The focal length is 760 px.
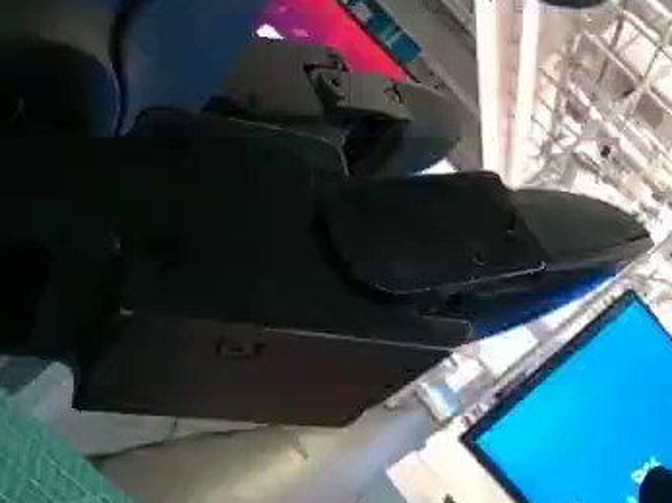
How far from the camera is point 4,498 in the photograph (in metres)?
0.386

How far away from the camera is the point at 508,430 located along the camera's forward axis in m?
1.102

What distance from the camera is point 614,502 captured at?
1.128 m

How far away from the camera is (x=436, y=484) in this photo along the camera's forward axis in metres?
1.298

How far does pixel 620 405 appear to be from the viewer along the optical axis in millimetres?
1094

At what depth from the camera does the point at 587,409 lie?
1.094 m
